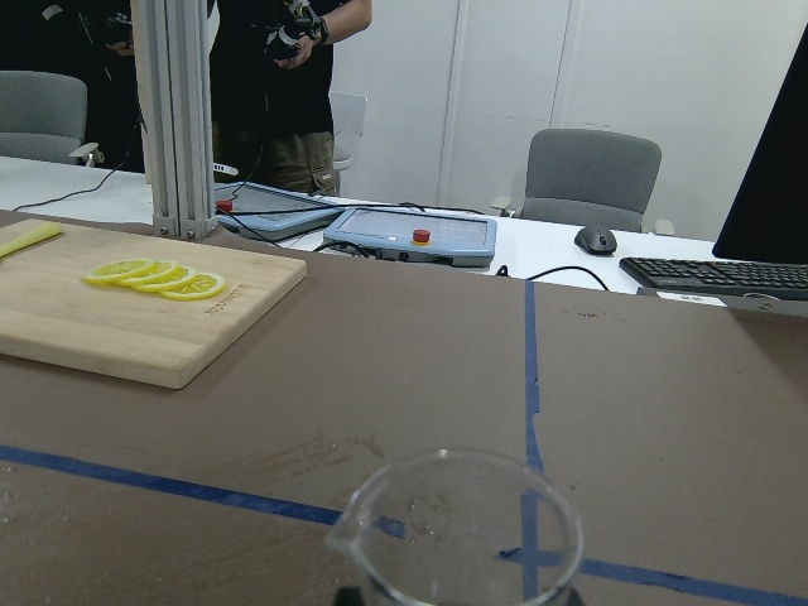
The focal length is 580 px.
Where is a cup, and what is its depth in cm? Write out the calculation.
Position in the image: (452, 527)
Endpoints: (332, 527), (580, 527)
Apparent size = 580 - 332 = 248 px
True size ≈ 12.9 cm
Distance from the camera = focal length * true size / apparent size = 580 * 12.9 / 248 = 30.2 cm
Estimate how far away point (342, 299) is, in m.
0.557
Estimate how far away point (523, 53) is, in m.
2.285
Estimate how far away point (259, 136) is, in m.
1.600
